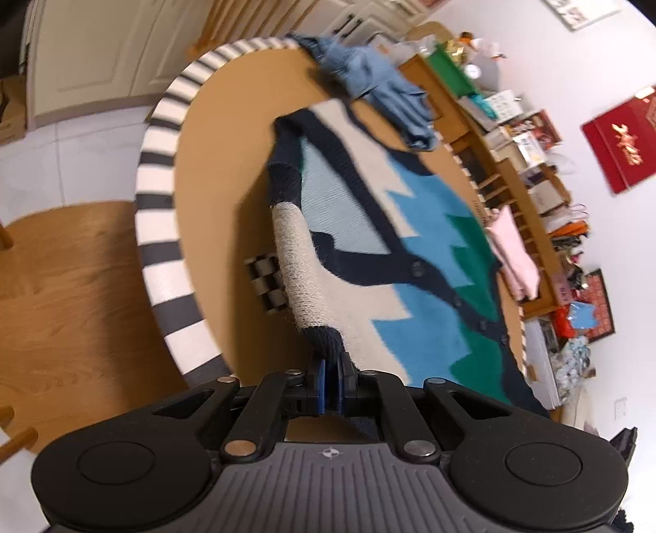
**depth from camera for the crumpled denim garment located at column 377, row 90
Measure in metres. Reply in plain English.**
Depth: 0.509 m.

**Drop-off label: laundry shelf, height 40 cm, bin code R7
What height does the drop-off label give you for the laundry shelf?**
The label gives a height of 40 cm.

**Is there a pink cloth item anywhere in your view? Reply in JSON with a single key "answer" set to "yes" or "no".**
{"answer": "yes"}

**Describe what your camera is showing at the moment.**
A multicoloured knit garment and a crumpled blue cloth lie on a brown table with a black-and-white checked edge, with wooden chairs, cabinets and a cluttered sideboard around it and my black gripper in the foreground.

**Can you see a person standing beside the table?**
No, nobody is visible beside the table.

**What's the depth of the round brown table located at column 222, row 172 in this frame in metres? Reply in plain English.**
Estimated at 0.270 m.

